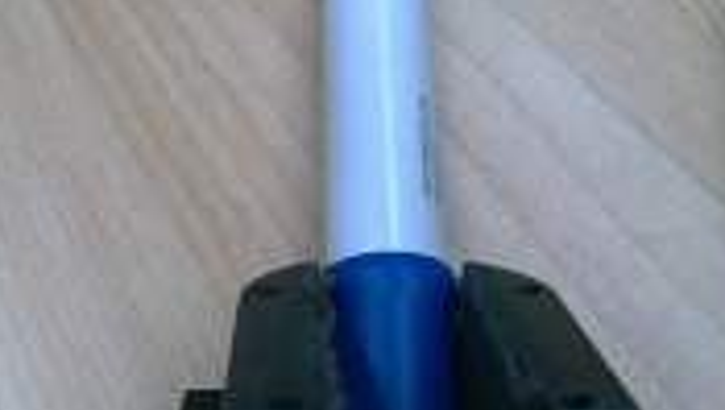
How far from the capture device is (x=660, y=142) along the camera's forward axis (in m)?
0.13

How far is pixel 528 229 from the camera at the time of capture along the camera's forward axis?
0.406 feet

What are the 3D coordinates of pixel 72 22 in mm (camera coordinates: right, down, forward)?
(-44, -28, 138)

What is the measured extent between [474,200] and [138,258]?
0.152 feet

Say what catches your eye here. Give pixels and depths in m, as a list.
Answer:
- blue-capped marker (379, 109): 0.100 m

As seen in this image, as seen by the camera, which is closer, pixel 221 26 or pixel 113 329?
pixel 113 329

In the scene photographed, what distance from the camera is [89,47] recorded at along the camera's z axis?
13.5 centimetres

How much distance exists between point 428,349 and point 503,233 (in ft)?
0.13

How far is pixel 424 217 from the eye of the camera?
0.312ft

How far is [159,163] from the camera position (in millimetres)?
126

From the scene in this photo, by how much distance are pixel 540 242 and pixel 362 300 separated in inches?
1.63

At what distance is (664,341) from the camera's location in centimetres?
11.7

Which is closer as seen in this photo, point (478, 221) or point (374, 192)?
point (374, 192)

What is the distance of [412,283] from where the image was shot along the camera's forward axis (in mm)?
90

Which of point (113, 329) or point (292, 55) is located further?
point (292, 55)

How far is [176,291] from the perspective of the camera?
0.383 ft

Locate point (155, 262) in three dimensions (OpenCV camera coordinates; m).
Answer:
(-0.028, 0.008, 0.119)
